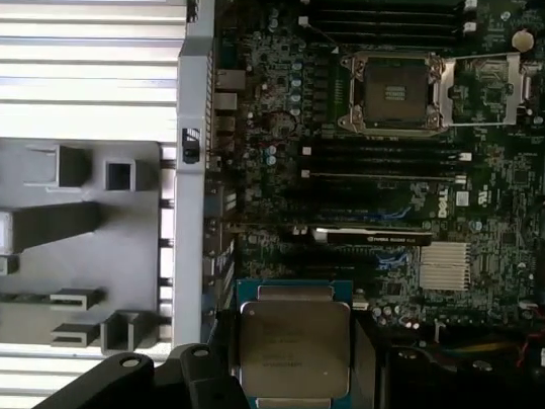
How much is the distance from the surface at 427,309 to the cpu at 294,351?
Looks like 26.8 cm.
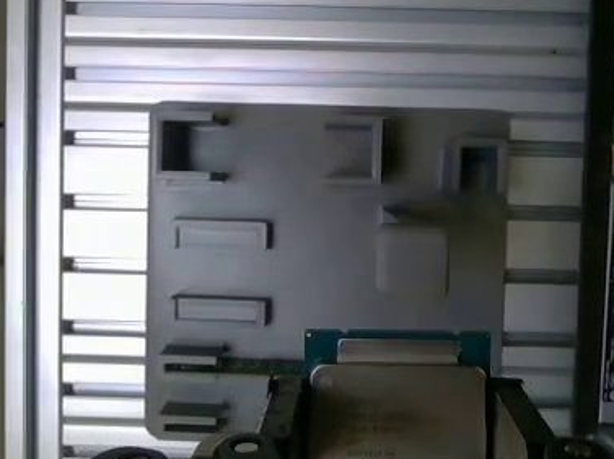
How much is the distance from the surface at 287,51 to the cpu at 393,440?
Looks like 28.4 cm.
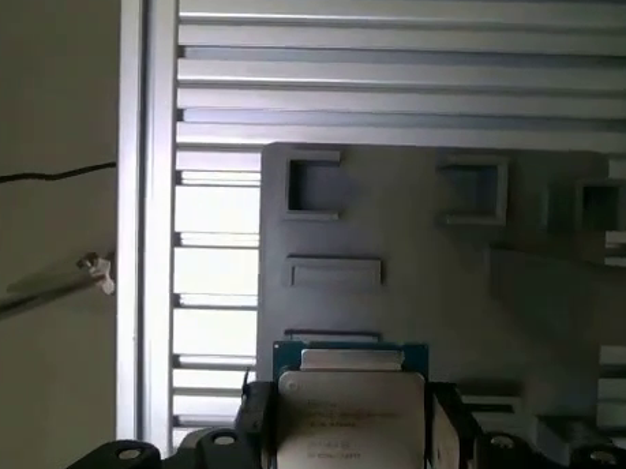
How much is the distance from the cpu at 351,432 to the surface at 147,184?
Looks like 24.2 cm.
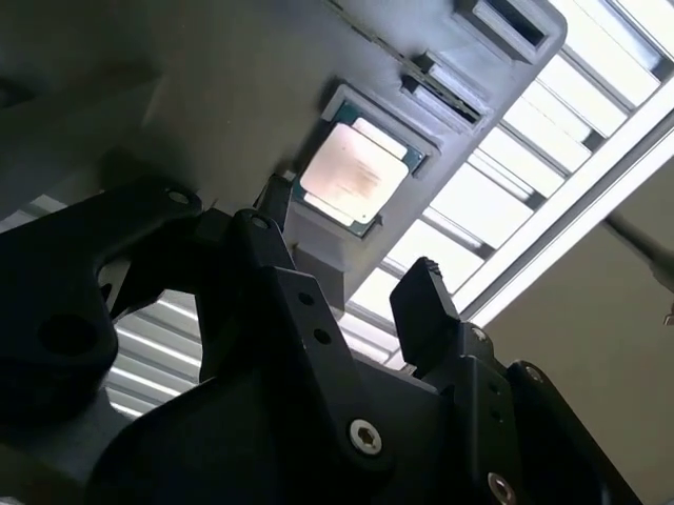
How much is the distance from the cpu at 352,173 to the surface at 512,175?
Looks like 9.0 cm.
